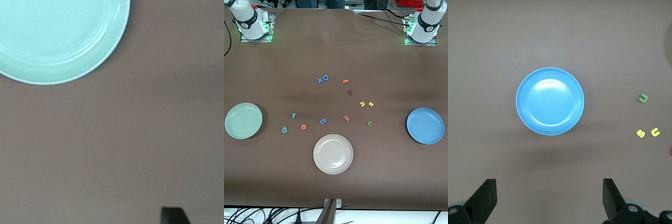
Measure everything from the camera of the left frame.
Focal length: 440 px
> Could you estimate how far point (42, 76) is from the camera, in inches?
~20.5 inches
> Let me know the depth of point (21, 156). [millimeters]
~580 millimeters
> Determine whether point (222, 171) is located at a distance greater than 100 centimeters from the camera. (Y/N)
N
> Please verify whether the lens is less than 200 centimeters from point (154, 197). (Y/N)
Y
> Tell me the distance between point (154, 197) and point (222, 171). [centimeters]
~9.8 centimeters
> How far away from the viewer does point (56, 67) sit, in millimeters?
~523 millimeters
